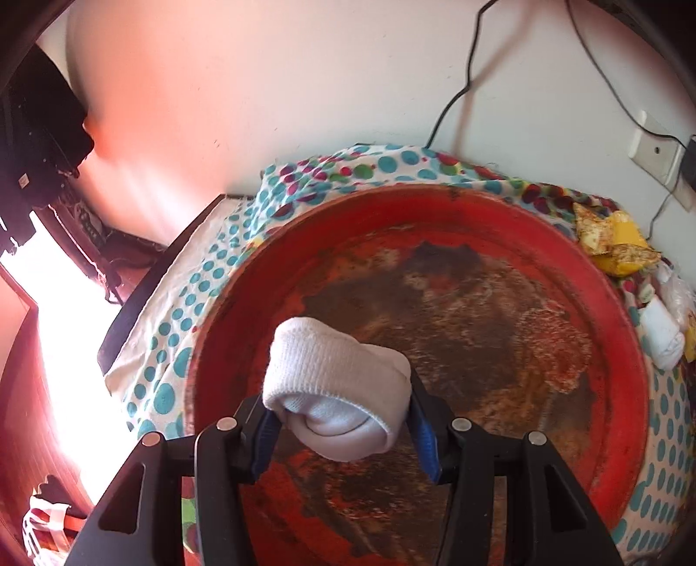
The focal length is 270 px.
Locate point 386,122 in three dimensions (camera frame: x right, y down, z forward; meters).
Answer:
(0.061, -0.255, 0.318)

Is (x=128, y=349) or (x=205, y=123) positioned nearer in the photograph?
(x=128, y=349)

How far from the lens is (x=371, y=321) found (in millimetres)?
184

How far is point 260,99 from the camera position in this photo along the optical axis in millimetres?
346

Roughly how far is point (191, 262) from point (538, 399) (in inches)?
21.44

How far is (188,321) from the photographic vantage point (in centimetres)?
37.3

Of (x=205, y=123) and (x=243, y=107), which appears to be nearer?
(x=243, y=107)

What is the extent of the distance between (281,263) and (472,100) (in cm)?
31.3

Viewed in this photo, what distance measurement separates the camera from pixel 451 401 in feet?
0.48

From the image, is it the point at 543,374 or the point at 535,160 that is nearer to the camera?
the point at 543,374

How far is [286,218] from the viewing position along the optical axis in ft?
0.83

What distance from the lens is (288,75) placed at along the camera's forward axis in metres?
0.30

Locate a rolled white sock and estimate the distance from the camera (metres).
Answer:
[337, 388], 0.078 metres

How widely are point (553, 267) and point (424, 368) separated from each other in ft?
0.53

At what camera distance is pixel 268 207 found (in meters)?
0.37

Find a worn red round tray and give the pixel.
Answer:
(618, 331)

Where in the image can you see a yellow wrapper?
(618, 244)

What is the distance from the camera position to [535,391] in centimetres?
14.2

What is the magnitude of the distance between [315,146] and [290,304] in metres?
0.33

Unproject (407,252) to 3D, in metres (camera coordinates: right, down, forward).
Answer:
(0.054, -0.040, 0.218)
